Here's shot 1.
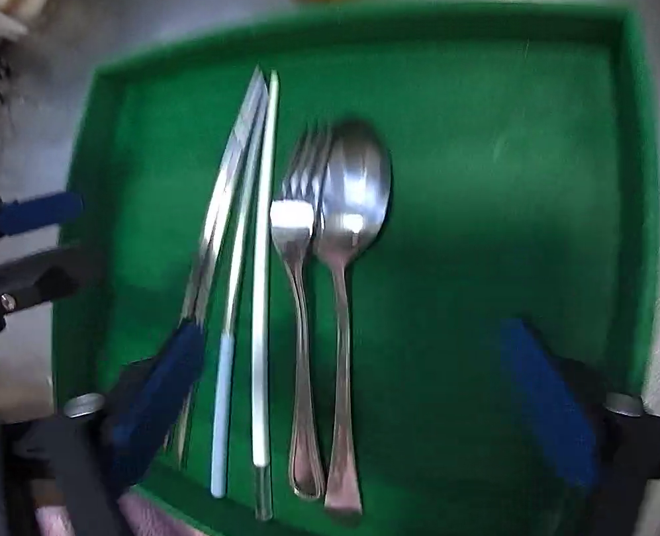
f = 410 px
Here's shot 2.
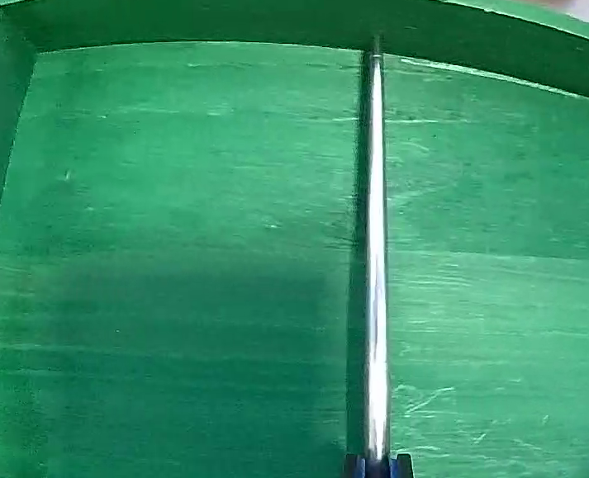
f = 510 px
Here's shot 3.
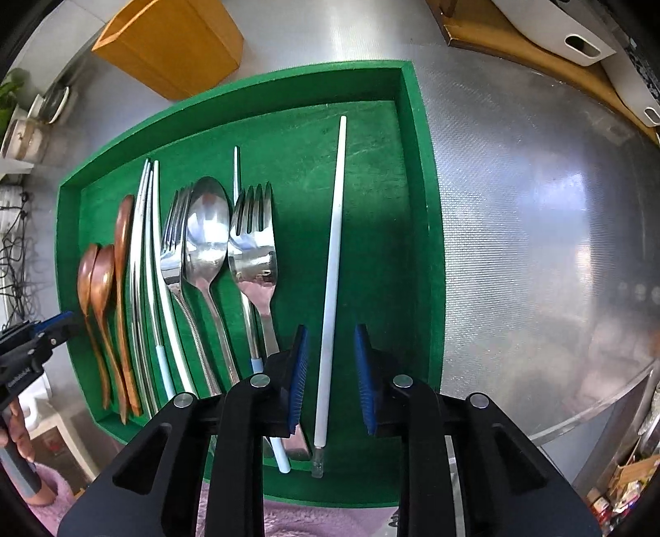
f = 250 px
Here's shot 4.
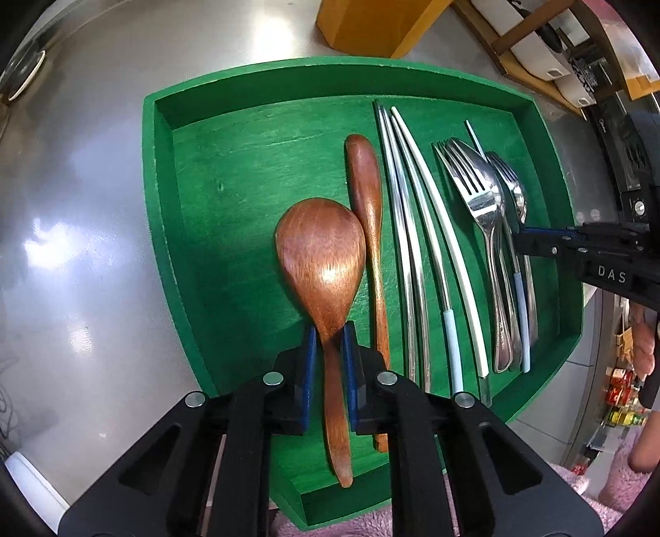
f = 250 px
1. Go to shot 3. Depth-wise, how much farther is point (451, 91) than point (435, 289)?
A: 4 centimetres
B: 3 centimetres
B
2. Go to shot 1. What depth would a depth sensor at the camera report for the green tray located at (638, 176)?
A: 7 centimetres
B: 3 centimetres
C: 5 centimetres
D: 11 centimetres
D
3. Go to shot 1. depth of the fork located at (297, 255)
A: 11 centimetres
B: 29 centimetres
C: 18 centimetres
C
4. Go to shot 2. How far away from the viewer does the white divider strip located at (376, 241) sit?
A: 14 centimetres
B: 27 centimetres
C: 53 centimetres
A
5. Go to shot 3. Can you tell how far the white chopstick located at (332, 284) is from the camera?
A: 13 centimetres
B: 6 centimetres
A
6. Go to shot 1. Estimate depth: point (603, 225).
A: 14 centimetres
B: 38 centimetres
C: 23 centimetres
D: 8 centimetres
A
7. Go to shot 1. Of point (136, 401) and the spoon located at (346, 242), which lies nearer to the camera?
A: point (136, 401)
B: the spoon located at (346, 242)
A
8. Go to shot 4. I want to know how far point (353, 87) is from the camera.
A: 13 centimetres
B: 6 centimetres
A
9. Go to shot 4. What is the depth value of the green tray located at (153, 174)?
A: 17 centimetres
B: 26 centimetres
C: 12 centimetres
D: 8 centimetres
D
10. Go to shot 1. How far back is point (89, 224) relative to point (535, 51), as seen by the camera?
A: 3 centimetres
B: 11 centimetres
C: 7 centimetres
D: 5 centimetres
B
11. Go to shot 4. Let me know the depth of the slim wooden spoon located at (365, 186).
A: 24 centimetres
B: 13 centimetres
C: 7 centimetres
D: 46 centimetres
B
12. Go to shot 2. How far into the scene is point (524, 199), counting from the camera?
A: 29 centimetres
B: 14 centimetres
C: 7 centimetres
B
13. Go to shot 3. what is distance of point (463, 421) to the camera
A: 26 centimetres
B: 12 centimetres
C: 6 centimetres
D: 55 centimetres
C
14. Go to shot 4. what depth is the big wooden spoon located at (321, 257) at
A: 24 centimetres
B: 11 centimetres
B
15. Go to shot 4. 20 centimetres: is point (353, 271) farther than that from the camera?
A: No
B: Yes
A
